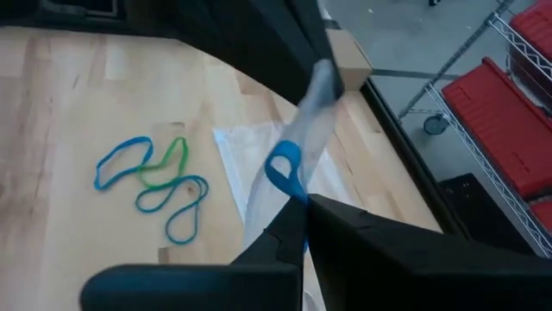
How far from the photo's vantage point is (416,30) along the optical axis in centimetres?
266.2

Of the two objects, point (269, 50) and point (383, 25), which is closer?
point (269, 50)

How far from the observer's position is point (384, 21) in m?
2.57

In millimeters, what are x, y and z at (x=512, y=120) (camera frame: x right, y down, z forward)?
(903, -140, 1060)

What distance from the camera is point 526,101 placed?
1.03m

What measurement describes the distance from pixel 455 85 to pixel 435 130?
1.657ft

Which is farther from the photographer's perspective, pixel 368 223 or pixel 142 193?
pixel 142 193

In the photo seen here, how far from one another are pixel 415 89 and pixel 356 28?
741 mm

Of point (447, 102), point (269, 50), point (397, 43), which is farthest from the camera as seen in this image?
point (397, 43)

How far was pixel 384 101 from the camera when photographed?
1.596 ft

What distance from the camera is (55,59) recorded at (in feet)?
1.17

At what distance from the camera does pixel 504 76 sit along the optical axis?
1.10 meters

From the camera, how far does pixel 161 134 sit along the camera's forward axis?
1.112 feet

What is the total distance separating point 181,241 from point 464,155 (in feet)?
6.19

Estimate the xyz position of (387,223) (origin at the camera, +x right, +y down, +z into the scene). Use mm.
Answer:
(26, 16, 66)

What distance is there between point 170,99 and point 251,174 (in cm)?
15.1

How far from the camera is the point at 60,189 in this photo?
0.888ft

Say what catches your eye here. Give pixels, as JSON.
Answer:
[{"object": "blue rubber band", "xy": [285, 168]}]
